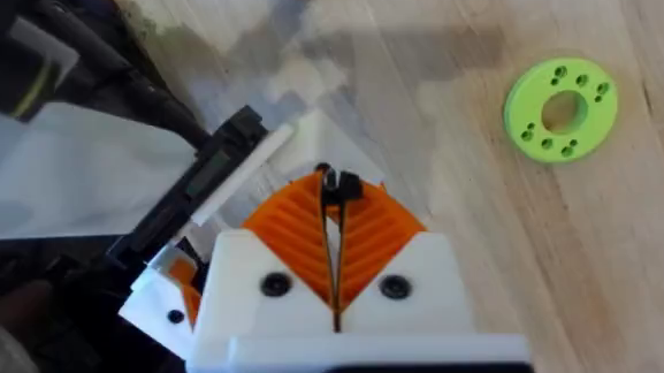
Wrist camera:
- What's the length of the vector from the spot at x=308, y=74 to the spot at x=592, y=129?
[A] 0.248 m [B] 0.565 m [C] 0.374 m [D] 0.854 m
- A
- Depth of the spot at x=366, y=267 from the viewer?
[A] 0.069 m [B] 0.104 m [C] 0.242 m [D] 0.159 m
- D
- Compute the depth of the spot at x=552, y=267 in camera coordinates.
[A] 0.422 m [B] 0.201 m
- A
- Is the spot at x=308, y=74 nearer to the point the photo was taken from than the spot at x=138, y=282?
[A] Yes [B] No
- B
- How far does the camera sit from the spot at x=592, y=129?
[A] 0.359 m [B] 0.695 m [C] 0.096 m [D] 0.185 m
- A
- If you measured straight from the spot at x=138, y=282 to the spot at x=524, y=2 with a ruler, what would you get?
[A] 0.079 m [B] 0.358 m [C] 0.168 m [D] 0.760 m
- B
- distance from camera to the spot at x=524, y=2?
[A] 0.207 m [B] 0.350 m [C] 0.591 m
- B
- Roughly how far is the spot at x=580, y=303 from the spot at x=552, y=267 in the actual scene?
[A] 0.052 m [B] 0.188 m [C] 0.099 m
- A
